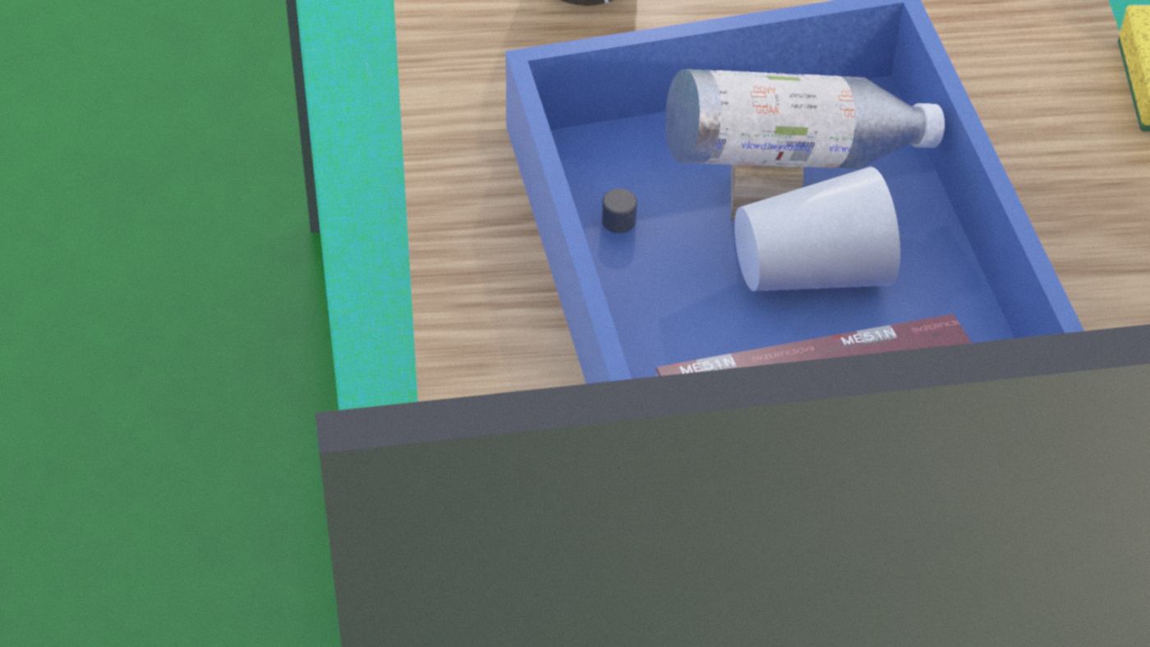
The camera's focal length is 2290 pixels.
<question>Which is the more faraway one, the cup at (821,236) or point (149,231)?</question>
<answer>point (149,231)</answer>
<question>Range to the cylinder at (619,210)? In centimeters, please. Just the number.</question>
<answer>157</answer>
<question>what is distance of the bottle at (791,120) to the camera
In centimeters, please. Just the number.</question>
<answer>152</answer>
<question>Judging by depth only, is point (548,146) nearer to the viewer than point (59,598)?</question>
<answer>yep</answer>
<question>Looking at this photo, what's the depth of point (1092,139)? In centimeters, please. Just the number.</question>
<answer>165</answer>
<question>I'd like the distance from the camera to point (733,323). In centimeters, please. Just the number.</question>
<answer>153</answer>
